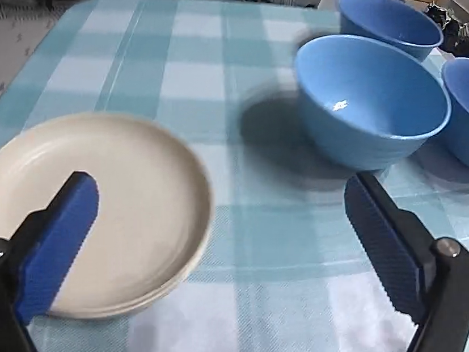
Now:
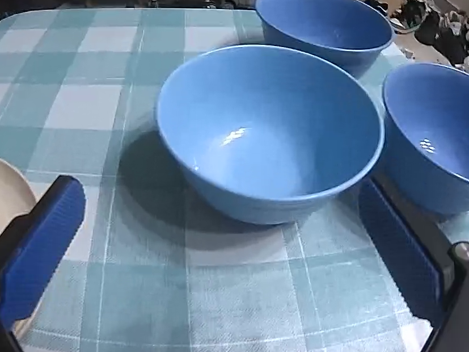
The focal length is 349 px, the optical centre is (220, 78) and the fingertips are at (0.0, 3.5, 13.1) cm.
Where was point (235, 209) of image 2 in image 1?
[356, 153]
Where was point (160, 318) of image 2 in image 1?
[296, 244]
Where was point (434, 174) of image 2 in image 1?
out of view
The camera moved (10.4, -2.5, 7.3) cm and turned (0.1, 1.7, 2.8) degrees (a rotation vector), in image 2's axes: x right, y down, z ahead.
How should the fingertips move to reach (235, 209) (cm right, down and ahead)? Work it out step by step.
In image 1: (356, 153)
Lens distortion: too large to triangulate
Estimated depth ≈ 21.0 cm
Right of the camera ≈ 0.9 cm
Down from the camera ≈ 8.2 cm
Offset = (right, down, depth) − fingertips = (0.9, 8.2, 21.0) − (0.0, 3.5, 13.1) = (0.9, 4.7, 7.9) cm
If I closed now, would that point be between the fingertips? no
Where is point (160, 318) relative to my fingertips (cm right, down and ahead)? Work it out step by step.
In image 1: (296, 244)
Lens distortion: too large to triangulate
Estimated depth ≈ 19.3 cm
Right of the camera ≈ -4.1 cm
Down from the camera ≈ 16.2 cm
Offset = (right, down, depth) − fingertips = (-4.1, 16.2, 19.3) − (0.0, 3.5, 13.1) = (-4.1, 12.7, 6.2) cm
If I closed now, would that point be between the fingertips? no
